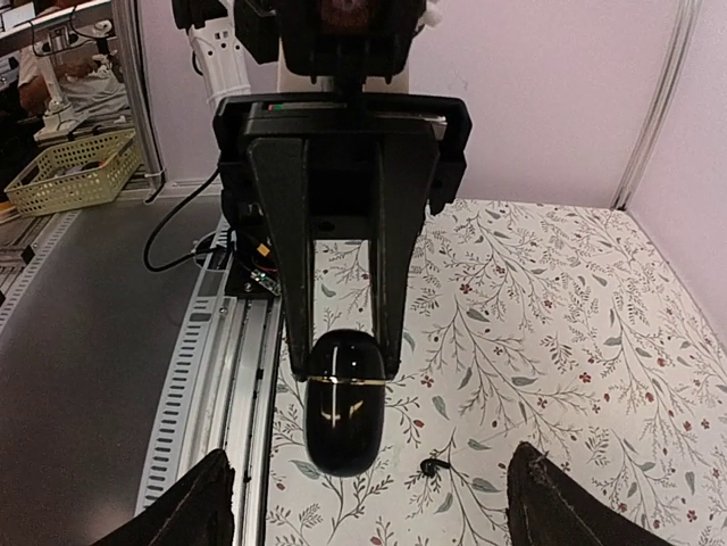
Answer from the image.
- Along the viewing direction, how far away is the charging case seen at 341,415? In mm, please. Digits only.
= 93
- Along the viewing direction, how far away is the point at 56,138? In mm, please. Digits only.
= 894
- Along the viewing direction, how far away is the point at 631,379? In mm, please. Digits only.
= 419
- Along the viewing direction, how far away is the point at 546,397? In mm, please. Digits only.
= 406
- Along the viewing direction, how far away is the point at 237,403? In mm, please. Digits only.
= 389
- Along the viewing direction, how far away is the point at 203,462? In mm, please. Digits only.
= 80
